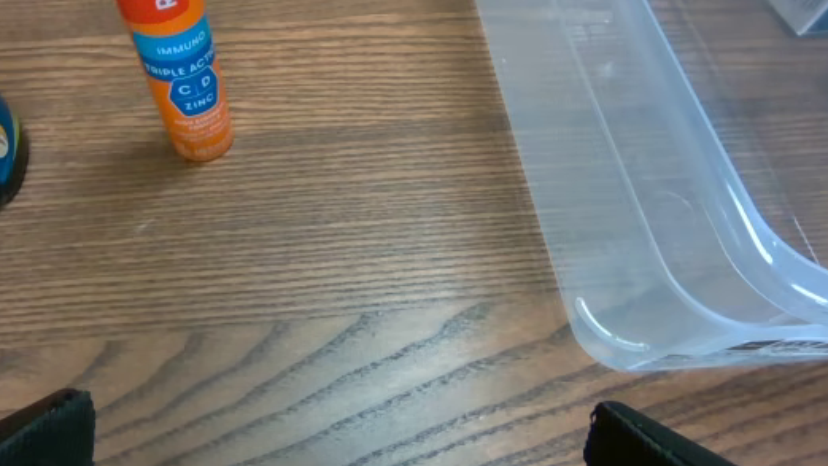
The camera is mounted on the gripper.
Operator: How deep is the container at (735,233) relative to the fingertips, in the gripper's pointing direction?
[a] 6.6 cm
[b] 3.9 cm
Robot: [b] 3.9 cm
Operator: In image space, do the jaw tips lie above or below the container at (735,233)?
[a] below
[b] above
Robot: [a] below
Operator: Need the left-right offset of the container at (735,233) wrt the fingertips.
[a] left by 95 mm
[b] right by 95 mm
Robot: [b] right by 95 mm
